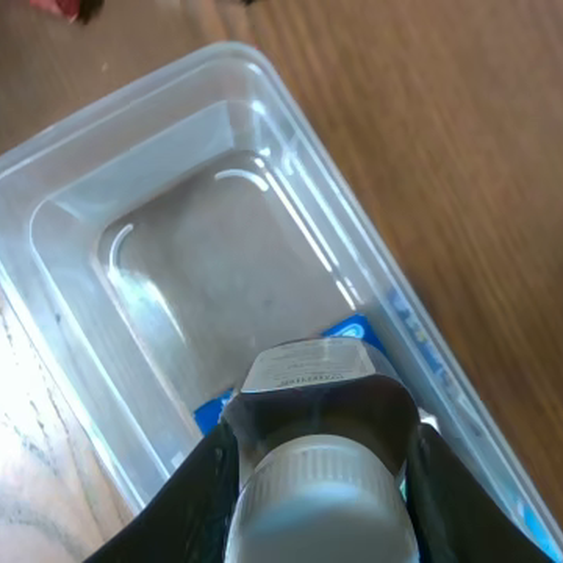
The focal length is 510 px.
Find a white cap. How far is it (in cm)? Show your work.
Position in the image: (321, 510)
Edge pixels: (240, 498), (401, 498)
Span in pixels = 401 − 240 = 161 px
Physical span ≈ 2.5 cm
Distance = focal length × physical span / span in pixels = 510 × 2.5 / 161 = 7.9 cm
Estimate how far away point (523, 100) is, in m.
0.32
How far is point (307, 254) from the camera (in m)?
0.30
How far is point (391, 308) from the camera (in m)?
0.21
